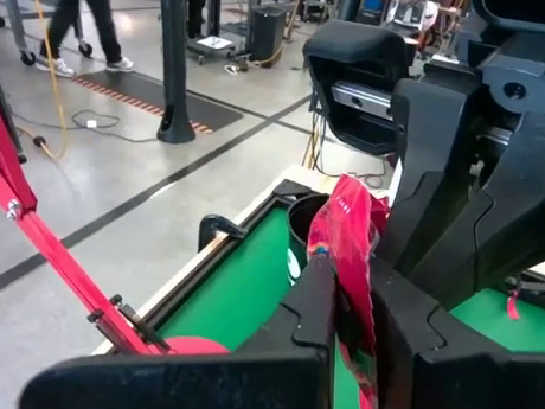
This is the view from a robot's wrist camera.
<question>What's the distance from my viewpoint to point 179,102? Report lengths in meters.</question>
<answer>2.59</answer>
<question>Does point 146,250 fall at a range of less than 4.5 metres from the camera?</question>
<answer>yes</answer>
<question>Compute the depth of point 204,211 in camera coordinates. Report lengths in meters.</question>
<answer>2.07</answer>
<question>I'd like the distance from the camera to point 267,29. Report lengths in meters.</question>
<answer>4.36</answer>
<question>depth from camera for point 199,16
Report lengths in meters.</question>
<answer>4.36</answer>
